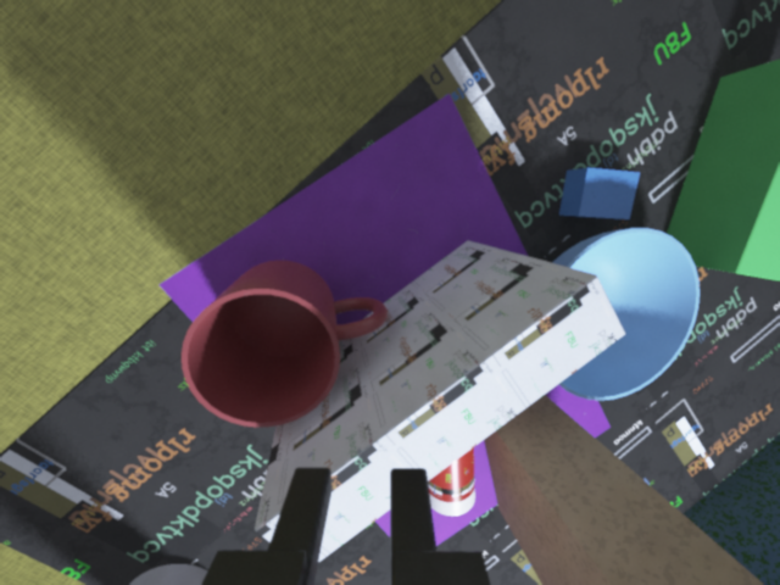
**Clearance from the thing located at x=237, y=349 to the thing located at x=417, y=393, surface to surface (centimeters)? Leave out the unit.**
0.5

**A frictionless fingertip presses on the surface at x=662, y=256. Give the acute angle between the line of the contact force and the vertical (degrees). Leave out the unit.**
72

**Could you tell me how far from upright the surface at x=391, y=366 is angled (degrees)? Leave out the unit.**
0

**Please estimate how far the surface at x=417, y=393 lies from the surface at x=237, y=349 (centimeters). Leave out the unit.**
16.2

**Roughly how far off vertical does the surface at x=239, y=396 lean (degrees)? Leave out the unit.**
0

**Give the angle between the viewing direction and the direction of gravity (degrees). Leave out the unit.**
18

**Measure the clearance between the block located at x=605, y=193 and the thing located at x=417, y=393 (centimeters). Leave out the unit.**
8.4

